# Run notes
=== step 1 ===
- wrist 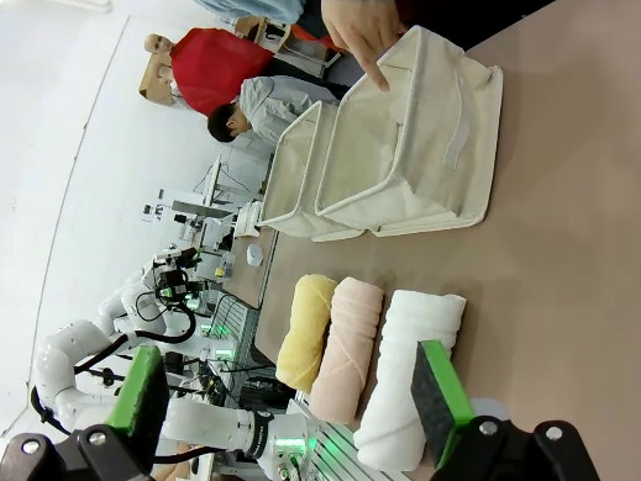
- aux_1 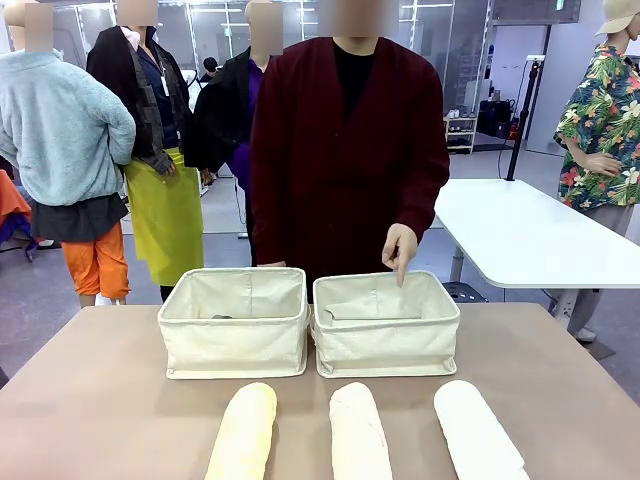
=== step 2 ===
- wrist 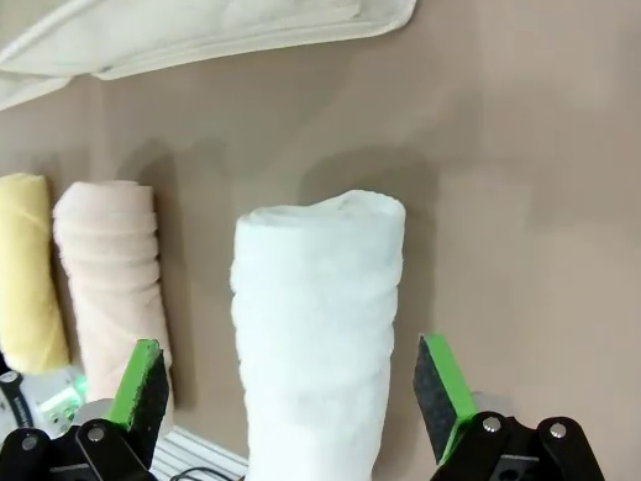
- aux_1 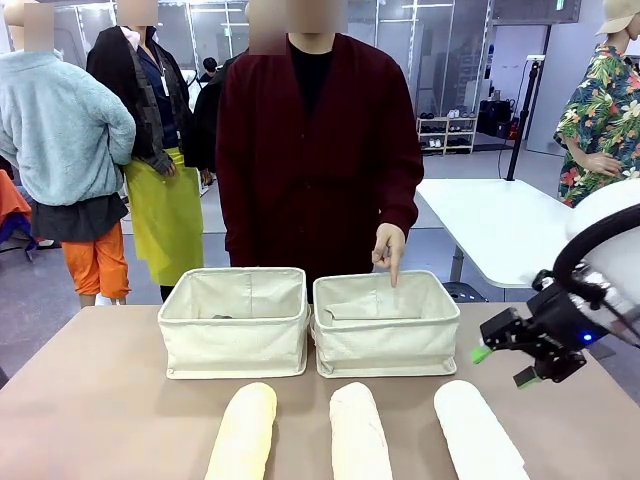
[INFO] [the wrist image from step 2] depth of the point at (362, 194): 0.24 meters.
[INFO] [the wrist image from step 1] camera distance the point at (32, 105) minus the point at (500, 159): 3.84 meters.
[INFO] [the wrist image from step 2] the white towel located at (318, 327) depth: 0.21 meters.
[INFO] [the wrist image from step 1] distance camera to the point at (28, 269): 4.35 meters.
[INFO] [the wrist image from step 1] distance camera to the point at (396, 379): 0.48 meters.
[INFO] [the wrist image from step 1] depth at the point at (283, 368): 0.80 meters.
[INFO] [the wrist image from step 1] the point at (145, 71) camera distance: 4.61 meters.
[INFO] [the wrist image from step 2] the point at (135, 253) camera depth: 0.30 meters.
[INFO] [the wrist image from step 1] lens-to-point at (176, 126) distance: 5.02 meters.
